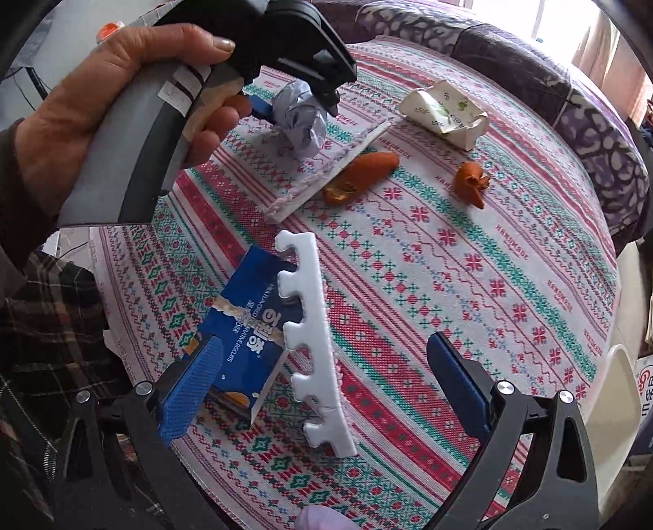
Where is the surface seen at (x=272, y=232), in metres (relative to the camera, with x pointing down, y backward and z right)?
(-0.025, -0.183, -0.040)

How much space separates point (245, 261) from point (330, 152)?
13.0cm

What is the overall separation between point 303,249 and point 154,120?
0.10m

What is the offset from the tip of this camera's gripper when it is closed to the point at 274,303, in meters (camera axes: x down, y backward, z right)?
(-0.015, -0.012, -0.031)

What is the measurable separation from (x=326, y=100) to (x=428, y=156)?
4.26 inches

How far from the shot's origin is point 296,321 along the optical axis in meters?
0.14

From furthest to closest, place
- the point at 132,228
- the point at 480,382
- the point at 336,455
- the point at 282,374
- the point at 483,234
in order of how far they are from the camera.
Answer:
the point at 132,228 → the point at 483,234 → the point at 282,374 → the point at 336,455 → the point at 480,382

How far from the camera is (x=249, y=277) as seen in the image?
148mm

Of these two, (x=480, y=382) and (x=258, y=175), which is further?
(x=258, y=175)

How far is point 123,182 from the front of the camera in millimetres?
61

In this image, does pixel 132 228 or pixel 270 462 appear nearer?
pixel 270 462

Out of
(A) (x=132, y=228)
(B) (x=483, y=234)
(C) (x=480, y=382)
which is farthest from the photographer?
(A) (x=132, y=228)

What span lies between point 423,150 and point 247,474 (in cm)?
30.2

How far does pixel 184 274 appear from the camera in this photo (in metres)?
0.17

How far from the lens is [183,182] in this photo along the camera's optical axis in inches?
8.32

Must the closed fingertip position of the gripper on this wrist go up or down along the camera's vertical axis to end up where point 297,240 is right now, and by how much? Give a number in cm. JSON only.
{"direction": "up", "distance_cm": 5.2}

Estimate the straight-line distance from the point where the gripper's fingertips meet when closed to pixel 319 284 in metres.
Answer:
0.03

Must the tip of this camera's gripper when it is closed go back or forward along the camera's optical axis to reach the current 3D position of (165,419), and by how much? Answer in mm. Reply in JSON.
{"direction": "back", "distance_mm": 73}

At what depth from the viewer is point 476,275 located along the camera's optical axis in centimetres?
16.1

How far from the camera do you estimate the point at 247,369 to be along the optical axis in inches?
5.02

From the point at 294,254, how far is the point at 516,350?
171 millimetres

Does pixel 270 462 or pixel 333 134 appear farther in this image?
pixel 333 134

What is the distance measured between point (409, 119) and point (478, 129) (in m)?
0.08

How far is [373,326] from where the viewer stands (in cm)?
15.2

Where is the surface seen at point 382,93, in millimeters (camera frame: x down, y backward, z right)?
(-216, -255, 70)

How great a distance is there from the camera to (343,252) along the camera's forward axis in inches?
6.80

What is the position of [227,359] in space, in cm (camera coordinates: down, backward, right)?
(5.4, -12.9, -5.7)
